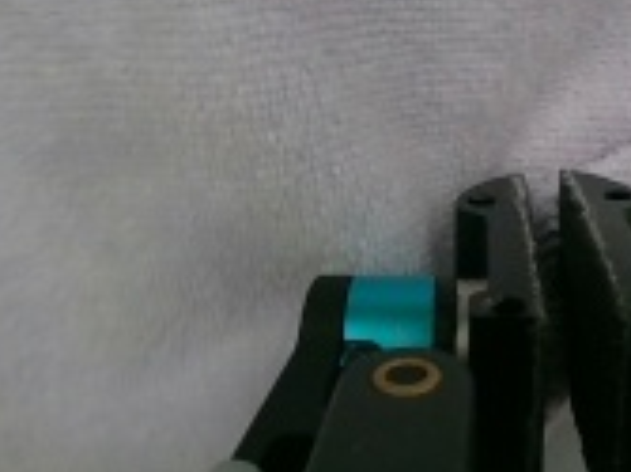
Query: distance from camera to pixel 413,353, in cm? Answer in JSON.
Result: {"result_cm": 7.2}
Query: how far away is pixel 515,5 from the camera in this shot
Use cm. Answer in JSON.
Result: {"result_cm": 11.3}
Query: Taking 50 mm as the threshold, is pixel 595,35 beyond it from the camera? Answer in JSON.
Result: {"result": true}
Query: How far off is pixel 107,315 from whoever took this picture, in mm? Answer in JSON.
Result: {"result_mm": 102}
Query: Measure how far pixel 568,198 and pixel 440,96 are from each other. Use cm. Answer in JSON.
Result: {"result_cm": 2.1}
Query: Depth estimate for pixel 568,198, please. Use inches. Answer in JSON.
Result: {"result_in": 3.5}
